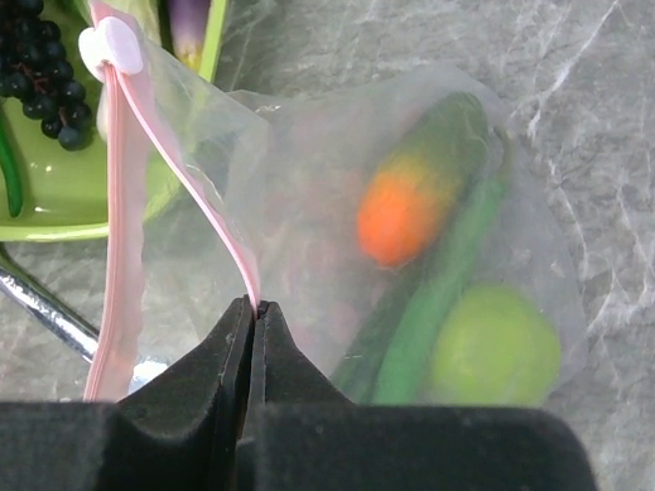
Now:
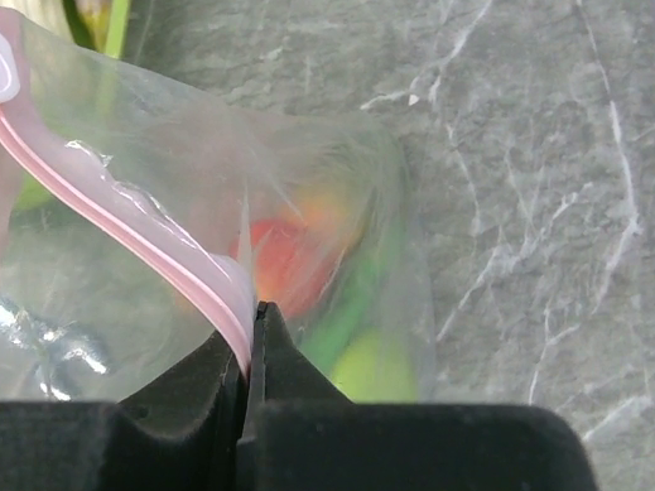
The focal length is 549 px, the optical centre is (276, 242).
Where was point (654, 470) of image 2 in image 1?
out of view
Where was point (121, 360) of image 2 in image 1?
hidden
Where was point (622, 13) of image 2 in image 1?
out of view
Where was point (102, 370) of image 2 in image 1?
hidden
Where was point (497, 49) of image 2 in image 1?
[606, 81]
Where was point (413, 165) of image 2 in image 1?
[510, 203]
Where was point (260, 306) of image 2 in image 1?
on the gripper
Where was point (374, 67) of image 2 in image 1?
[467, 102]
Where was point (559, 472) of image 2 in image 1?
on the gripper
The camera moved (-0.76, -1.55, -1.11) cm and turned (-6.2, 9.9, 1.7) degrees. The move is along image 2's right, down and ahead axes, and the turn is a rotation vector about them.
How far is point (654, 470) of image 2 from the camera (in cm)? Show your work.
In image 1: out of view, so can't triangulate
Depth by eye ≈ 40.2 cm
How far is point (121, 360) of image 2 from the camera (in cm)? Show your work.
In image 1: hidden, so can't triangulate
Depth by eye ≈ 37.7 cm
